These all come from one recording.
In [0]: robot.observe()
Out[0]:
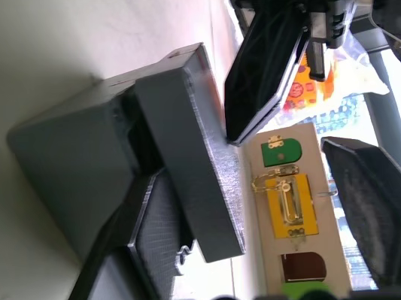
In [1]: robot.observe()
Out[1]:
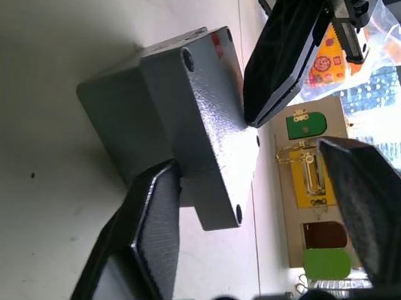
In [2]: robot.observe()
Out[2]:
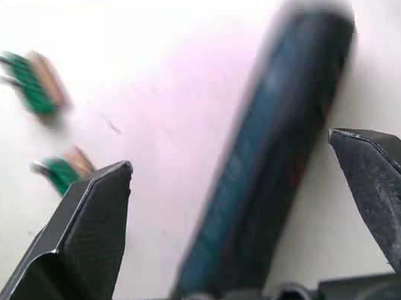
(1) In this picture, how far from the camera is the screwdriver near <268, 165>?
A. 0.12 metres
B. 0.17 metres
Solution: A
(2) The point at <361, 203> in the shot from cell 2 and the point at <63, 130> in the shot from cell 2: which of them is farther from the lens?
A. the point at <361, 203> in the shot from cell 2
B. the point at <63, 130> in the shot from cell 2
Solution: B
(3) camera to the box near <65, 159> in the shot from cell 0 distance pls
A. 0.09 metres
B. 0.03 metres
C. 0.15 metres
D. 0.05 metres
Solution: A
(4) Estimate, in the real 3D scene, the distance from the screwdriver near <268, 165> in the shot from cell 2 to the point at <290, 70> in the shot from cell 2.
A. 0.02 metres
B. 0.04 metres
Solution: B
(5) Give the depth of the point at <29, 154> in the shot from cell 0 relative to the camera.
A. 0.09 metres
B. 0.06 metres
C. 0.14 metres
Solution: A
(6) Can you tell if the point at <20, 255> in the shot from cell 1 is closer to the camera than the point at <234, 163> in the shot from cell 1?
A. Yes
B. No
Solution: A
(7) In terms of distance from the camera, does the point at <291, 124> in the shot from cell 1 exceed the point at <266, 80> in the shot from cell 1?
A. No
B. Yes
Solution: B
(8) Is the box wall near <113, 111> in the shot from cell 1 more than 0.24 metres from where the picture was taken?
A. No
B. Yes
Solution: A
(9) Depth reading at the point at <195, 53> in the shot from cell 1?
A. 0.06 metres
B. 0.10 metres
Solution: B
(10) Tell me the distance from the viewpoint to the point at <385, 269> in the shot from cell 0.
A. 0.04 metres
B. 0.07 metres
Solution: B
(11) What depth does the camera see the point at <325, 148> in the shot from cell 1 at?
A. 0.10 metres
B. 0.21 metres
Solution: A
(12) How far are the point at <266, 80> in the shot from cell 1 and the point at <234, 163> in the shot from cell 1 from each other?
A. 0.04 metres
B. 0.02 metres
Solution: A
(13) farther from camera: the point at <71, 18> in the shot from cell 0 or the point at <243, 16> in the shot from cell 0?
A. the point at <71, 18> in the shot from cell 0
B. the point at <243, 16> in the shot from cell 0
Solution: B
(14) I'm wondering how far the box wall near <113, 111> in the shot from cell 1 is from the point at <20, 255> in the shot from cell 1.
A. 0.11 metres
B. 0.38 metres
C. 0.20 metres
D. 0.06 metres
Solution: D
